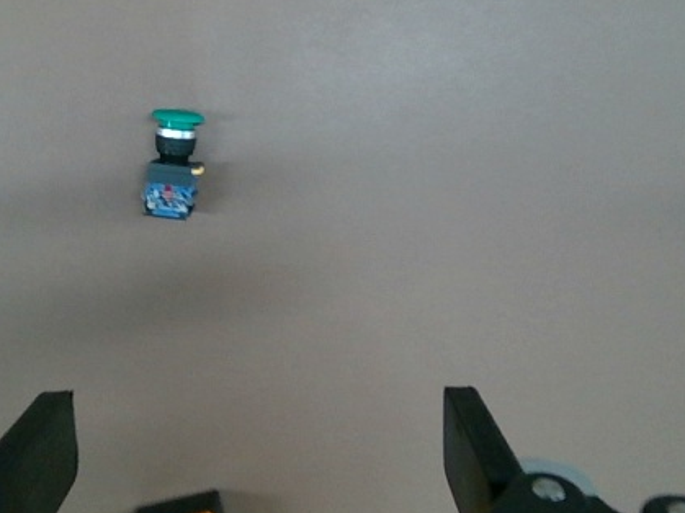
Prompt: Give the along-axis distance from the fingertip plane to the button at <177, 167>. Reply in plain English.
Response: 30.7 cm.

Prompt: what correction lines the end effector up with the button at <177, 167>? horizontal and vertical
Reply in plain English.
Response: Move the gripper 7.7 cm left and 2.7 cm up.

